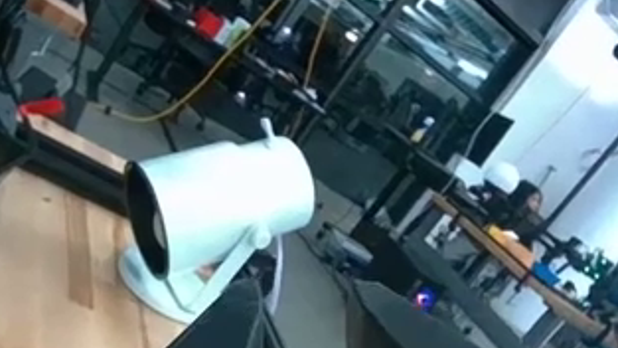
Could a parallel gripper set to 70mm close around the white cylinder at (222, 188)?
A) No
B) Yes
A
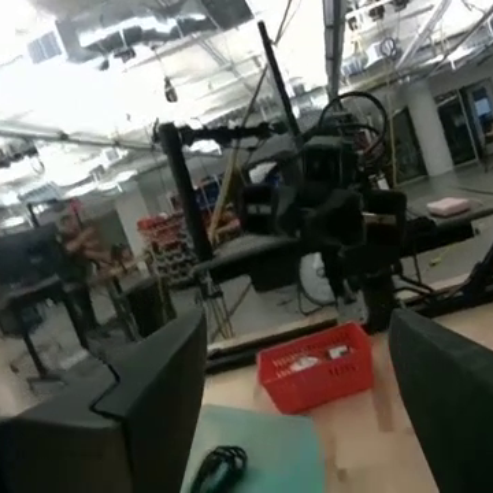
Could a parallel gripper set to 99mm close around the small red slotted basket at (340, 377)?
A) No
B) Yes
A
